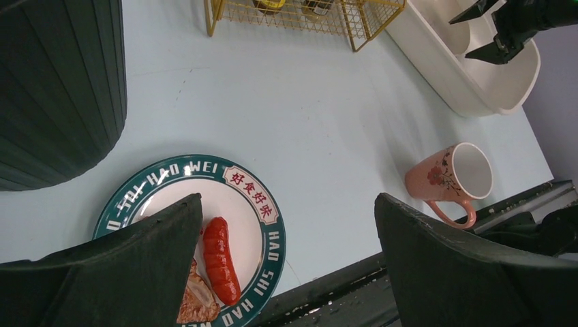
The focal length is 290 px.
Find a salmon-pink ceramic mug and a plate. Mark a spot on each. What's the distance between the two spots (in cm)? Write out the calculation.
Salmon-pink ceramic mug: at (450, 177), depth ≈ 38.9 cm
Plate: at (237, 199), depth ≈ 35.9 cm
Gap in the image plane ≈ 27.9 cm
Depth gap = 38.9 − 35.9 = 3.0 cm
Total distance = √(gap in the image plane² + depth gap²) = √(27.9² + 3.0²) = 28.1 cm
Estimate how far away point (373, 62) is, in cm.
52.6
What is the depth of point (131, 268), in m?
0.083
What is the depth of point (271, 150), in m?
0.401
